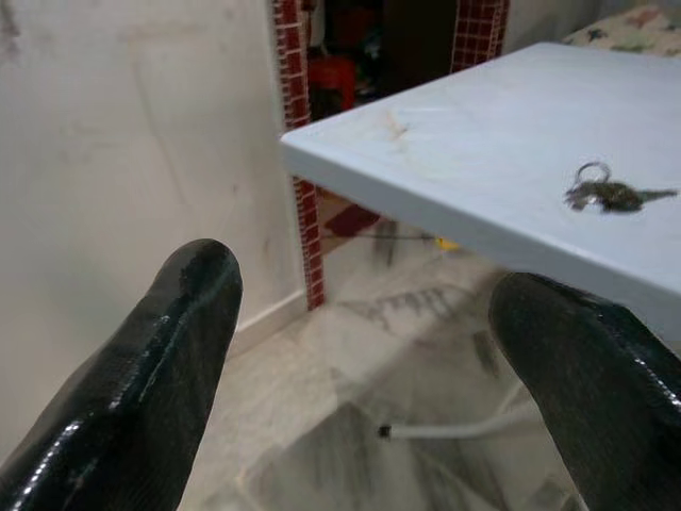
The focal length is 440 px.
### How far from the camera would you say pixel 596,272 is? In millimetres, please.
320

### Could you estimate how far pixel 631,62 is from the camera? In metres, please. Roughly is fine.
0.88

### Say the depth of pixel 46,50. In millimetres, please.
676

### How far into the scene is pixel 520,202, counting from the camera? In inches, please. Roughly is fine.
15

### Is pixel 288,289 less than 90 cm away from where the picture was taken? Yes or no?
no

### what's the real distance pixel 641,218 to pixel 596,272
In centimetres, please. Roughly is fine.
8

